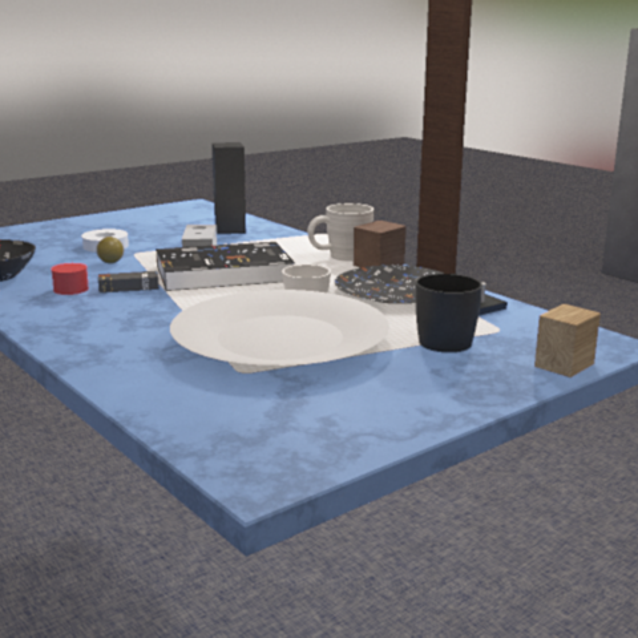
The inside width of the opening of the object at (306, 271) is 0.060 m.
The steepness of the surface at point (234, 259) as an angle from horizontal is 0°.
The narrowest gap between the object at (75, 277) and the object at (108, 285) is 0.013 m.
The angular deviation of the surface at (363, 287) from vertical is 89°.
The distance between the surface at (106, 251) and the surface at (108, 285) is 0.124 m.
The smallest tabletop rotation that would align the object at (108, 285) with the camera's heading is 77°.
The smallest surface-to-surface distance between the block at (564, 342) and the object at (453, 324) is 0.072 m.
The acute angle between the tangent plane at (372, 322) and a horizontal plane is 18°.
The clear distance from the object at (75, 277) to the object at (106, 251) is 0.088 m.
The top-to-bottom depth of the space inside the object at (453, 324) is 0.065 m.
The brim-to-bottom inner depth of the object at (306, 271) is 0.023 m.
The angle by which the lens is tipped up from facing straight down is 70°.
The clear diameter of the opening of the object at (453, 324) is 0.070 m.
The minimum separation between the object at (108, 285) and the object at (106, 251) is 0.093 m.
